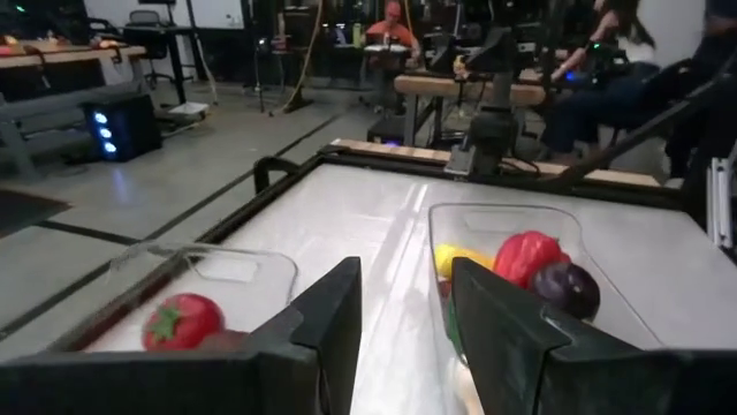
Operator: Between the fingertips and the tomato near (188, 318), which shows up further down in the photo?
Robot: the tomato near (188, 318)
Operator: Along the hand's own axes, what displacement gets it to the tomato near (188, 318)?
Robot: 17.5 cm left / 14.8 cm down / 18.1 cm forward
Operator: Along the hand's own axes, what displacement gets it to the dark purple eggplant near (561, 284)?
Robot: 16.3 cm right / 12.4 cm down / 20.2 cm forward
